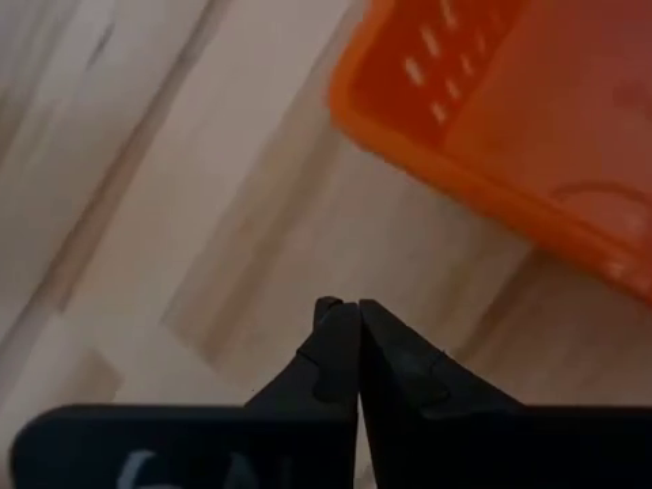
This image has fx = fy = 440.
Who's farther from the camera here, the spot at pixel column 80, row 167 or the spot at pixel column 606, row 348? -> spot at pixel column 80, row 167
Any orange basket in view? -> yes
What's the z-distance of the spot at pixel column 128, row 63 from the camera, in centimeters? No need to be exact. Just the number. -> 18
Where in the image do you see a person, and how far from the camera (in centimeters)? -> not in view
